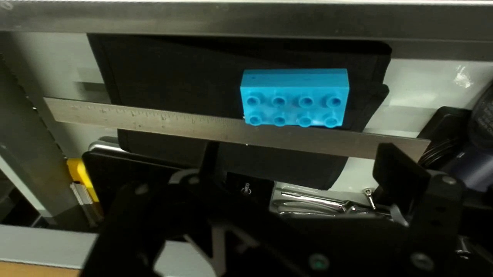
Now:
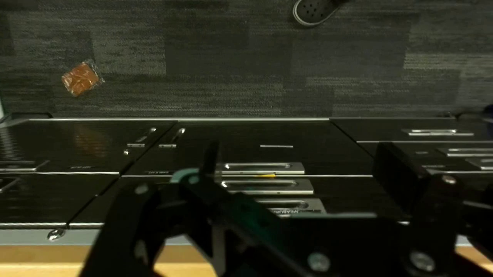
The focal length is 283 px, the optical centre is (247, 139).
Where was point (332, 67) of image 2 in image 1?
out of view
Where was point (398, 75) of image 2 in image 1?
out of view
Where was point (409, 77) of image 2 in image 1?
out of view
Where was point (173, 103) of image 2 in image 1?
out of view
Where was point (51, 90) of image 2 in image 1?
out of view
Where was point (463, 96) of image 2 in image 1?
out of view
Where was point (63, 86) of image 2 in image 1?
out of view
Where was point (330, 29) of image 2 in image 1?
out of view
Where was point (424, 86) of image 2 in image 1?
out of view
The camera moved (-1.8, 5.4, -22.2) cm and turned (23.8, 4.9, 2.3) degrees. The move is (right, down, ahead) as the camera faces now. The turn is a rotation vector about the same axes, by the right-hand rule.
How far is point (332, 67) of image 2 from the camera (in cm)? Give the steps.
Match in image 1: out of view, so can't triangulate
Depth by eye: about 128.0 cm
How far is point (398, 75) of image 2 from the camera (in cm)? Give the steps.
Match in image 1: out of view, so can't triangulate
Depth by eye: about 128.2 cm
